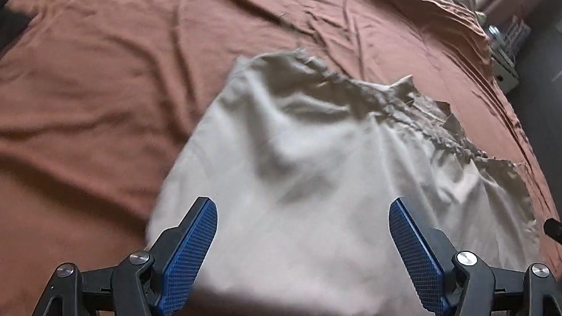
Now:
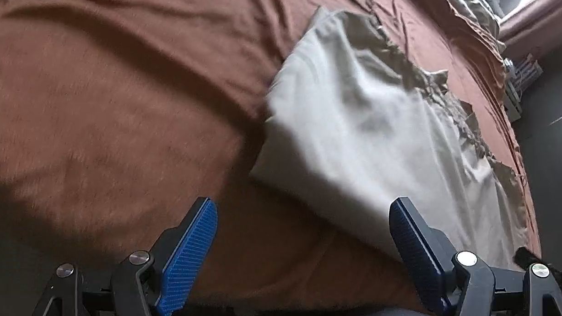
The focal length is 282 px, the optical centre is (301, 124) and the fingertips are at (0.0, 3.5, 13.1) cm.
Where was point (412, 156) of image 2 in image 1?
[357, 211]
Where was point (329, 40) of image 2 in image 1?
[238, 105]
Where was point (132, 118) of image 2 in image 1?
[58, 249]
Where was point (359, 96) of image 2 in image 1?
[279, 163]
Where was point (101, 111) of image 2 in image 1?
[36, 247]
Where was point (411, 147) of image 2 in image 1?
[356, 200]
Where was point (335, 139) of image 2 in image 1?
[238, 235]
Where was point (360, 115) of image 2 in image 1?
[283, 185]
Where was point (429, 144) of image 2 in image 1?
[384, 184]
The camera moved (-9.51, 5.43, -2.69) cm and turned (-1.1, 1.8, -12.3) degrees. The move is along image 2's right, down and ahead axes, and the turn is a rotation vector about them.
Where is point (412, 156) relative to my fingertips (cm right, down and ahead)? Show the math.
In image 1: (357, 211)
Lens distortion: small
Without the rotation = (357, 211) rotated by (1.1, -1.8, 12.3) degrees = (329, 214)
Shift in x = 329 − 412 = -83 px
Pixels from centre = 329 − 301 = 28 px
Depth = (focal length × move right − pixels from centre × move ahead) ÷ shift = (282 × (-9.51) − 28 × (-2.69)) ÷ (-83) = (-2681.82 − (-75.32)) ÷ (-83) = -2606.5 ÷ (-83) = 31.4 cm
Right of the camera ≈ 13.1 cm
Down from the camera ≈ 3.8 cm
Offset = (right, down, depth) − fingertips = (13.1, 3.8, 31.4) − (0.0, 3.5, 13.1) = (13.1, 0.3, 18.3) cm
Between the fingers? no
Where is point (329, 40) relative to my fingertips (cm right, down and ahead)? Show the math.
In image 1: (238, 105)
Lens distortion: small
Without the rotation = (238, 105) rotated by (1.1, -1.8, 12.3) degrees = (235, 85)
Shift in x = 235 − 329 = -94 px
Pixels from centre = 235 − 301 = -66 px
Depth = (focal length × move right − pixels from centre × move ahead) ÷ shift = (282 × (-9.51) − (-66) × (-2.69)) ÷ (-94) = (-2681.82 − 177.54) ÷ (-94) = -2859.36 ÷ (-94) = 30.4 cm
Right of the camera ≈ 3.1 cm
Down from the camera ≈ -9.4 cm
Offset = (right, down, depth) − fingertips = (3.1, -9.4, 30.4) − (0.0, 3.5, 13.1) = (3.1, -12.9, 17.3) cm
Between the fingers? no
